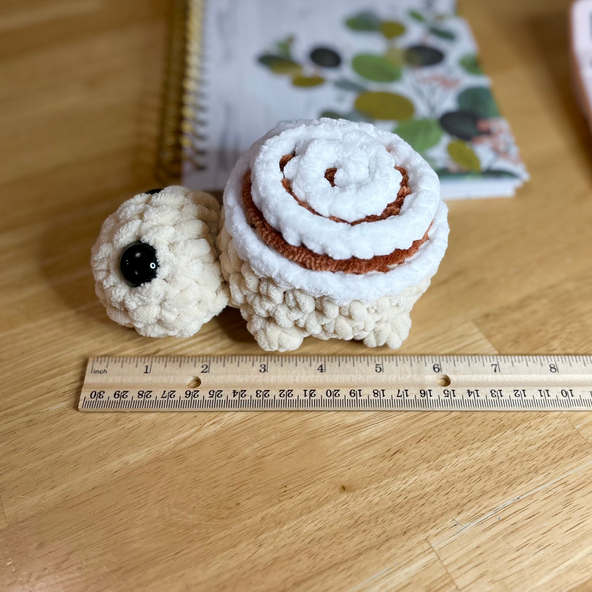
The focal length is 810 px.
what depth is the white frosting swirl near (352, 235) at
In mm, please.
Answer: Somewhere near 309 mm.
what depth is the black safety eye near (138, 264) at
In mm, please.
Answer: Somewhere near 333 mm.
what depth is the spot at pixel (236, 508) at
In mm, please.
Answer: Somewhere near 332 mm.
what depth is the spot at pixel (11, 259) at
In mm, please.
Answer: Somewhere near 412 mm.
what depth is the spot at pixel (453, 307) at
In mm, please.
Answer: Somewhere near 394 mm.
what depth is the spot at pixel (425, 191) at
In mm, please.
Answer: Somewhere near 324 mm.
